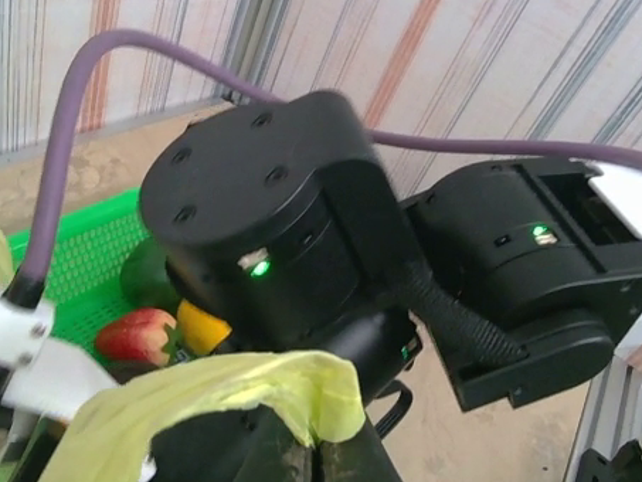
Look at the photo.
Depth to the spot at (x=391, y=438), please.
About 57.0 cm.

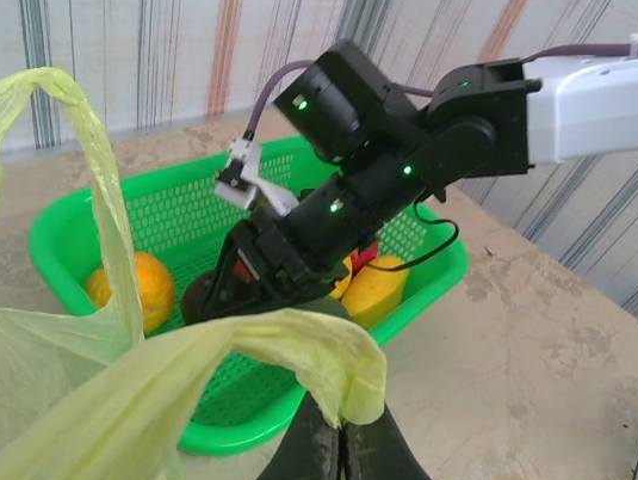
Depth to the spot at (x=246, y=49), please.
About 74.5 cm.

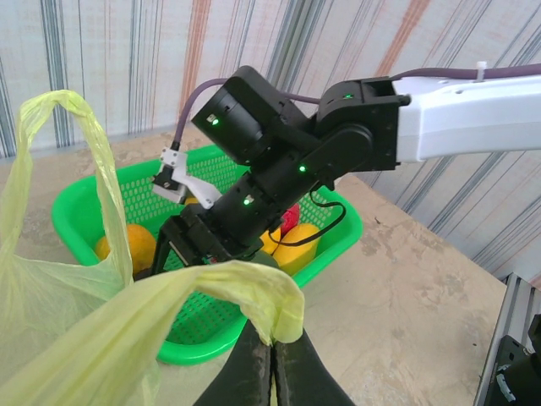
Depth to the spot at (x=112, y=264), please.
About 26.7 cm.

